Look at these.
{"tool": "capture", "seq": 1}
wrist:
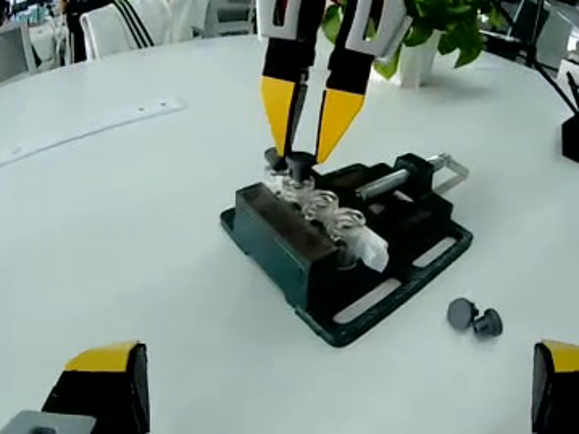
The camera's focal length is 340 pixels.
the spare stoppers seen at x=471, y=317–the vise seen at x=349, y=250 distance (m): 0.09
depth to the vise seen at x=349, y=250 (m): 0.18
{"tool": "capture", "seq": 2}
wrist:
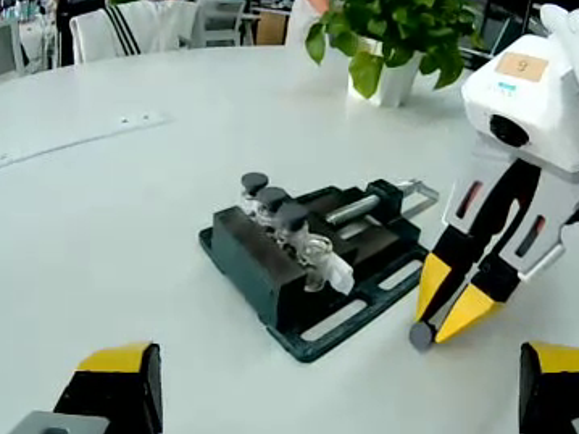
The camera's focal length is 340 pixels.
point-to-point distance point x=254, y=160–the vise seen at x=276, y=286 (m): 0.23
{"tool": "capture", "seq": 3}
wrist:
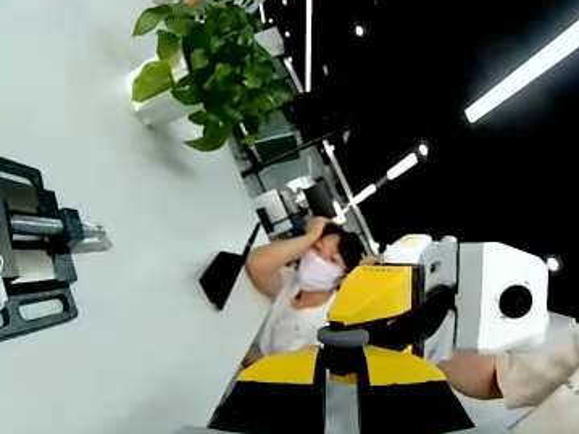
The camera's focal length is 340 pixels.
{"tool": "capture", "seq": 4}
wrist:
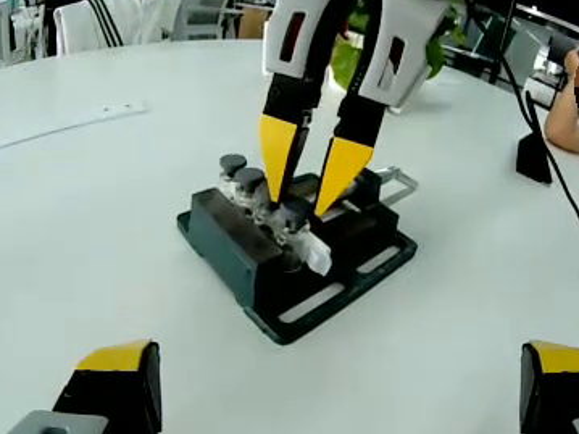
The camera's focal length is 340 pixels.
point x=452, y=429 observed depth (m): 0.15
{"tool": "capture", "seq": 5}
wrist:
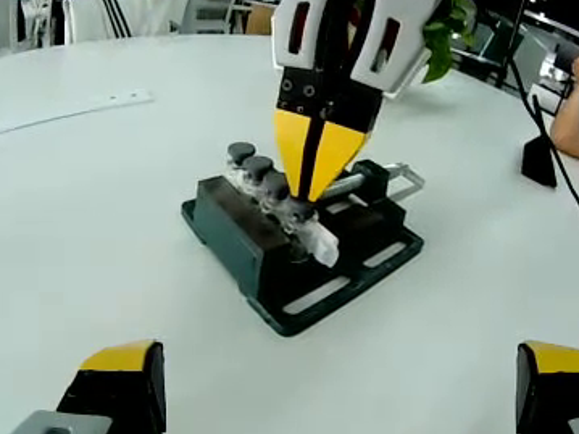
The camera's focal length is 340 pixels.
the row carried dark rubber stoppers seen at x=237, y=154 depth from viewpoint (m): 0.22
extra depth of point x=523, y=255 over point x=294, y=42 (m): 0.13
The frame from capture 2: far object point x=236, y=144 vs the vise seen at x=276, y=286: point x=236, y=144
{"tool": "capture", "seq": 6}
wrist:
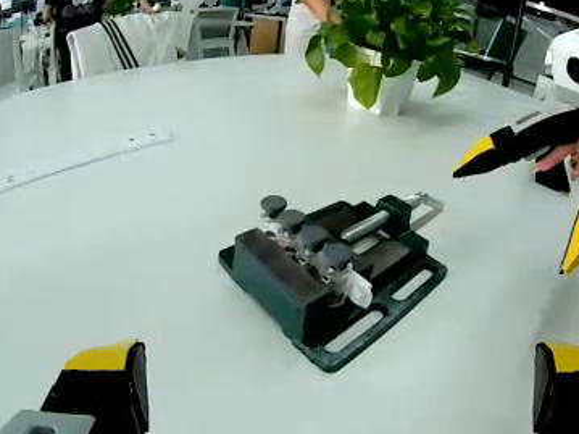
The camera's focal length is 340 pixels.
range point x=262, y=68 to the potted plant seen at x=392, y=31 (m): 0.53
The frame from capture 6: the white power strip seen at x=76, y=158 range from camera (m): 0.41
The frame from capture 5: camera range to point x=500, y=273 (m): 0.26
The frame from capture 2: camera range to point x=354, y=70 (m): 0.59
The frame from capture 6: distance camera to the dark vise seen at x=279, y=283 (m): 0.21
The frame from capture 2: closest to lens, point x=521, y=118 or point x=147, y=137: point x=521, y=118
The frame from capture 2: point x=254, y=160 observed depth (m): 0.39
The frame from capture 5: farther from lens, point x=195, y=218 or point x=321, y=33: point x=195, y=218
